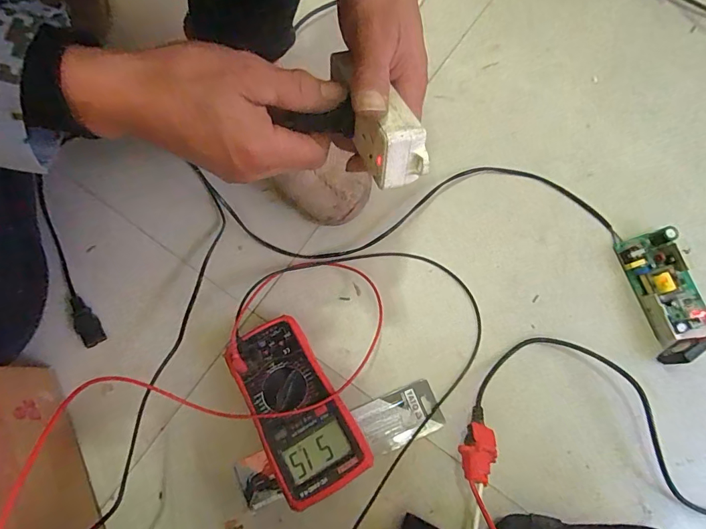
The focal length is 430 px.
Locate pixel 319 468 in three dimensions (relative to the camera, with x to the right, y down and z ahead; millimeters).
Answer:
(-32, 196, 403)

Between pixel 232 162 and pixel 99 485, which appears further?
pixel 99 485

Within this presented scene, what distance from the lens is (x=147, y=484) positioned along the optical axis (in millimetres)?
456

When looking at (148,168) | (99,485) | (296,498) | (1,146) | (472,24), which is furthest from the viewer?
(472,24)

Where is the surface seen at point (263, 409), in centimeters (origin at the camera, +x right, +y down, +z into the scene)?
(-9.1, 14.8, 42.9)

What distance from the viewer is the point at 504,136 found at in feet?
1.891

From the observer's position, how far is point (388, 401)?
485 mm

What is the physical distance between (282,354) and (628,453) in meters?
0.407

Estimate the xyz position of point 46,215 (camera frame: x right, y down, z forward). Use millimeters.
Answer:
(-370, -58, 517)

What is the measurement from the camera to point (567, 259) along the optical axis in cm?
53.7

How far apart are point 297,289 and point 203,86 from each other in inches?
11.62

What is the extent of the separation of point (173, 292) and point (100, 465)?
203 mm

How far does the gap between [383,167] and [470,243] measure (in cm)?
29.4

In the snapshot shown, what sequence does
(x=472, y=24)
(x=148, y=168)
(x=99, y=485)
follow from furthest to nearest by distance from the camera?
(x=472, y=24) → (x=148, y=168) → (x=99, y=485)

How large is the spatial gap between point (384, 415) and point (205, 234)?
0.304m

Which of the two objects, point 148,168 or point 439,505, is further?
point 148,168

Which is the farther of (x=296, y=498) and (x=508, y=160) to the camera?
(x=508, y=160)

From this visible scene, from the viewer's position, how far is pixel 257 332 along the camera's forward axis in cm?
46.6

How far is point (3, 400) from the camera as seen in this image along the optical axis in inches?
15.46

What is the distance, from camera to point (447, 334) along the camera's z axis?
1.669 feet

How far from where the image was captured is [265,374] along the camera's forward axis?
1.460 ft

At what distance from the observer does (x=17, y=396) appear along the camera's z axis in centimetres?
40.9

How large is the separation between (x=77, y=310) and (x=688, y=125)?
2.692 feet
